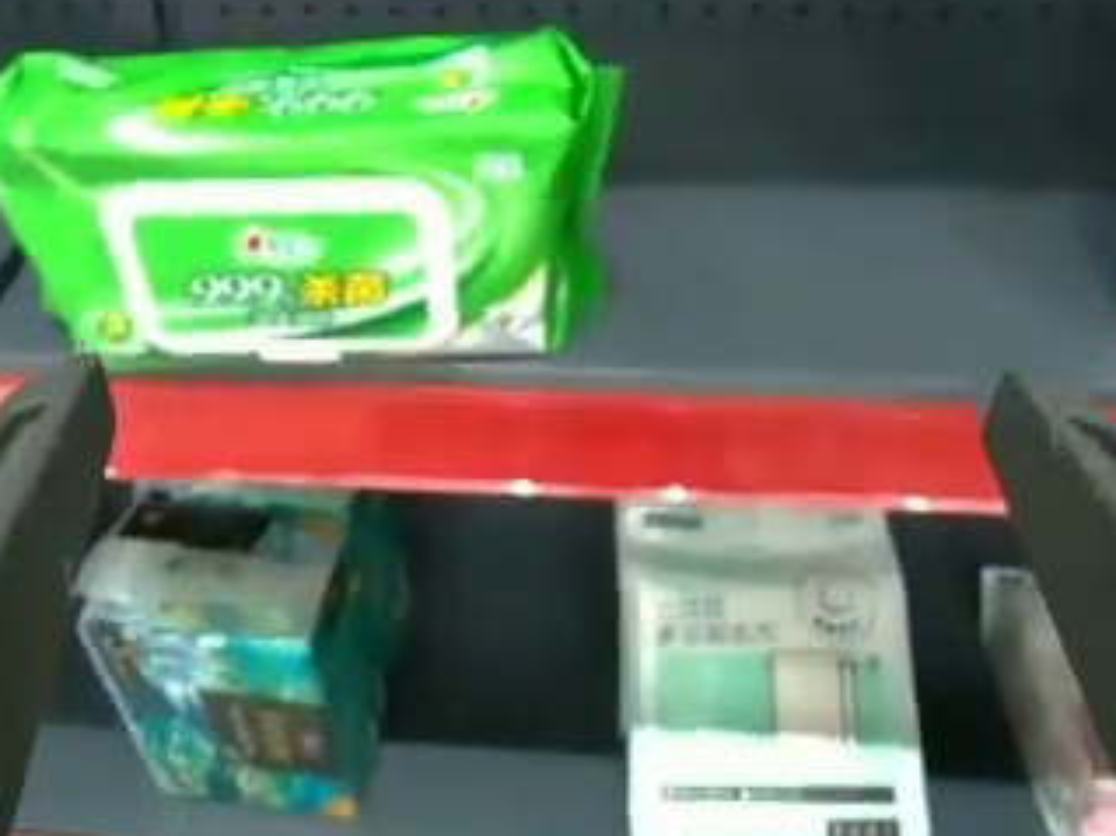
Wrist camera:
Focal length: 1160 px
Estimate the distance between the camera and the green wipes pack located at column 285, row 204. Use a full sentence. From the viewpoint of this photo, the green wipes pack located at column 285, row 204 is 0.361 m away.
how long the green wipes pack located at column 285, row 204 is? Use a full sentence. At its longest, the green wipes pack located at column 285, row 204 measures roughly 0.196 m.
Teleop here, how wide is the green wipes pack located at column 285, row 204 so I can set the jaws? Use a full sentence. The physical width of the green wipes pack located at column 285, row 204 comes out to 0.109 m.
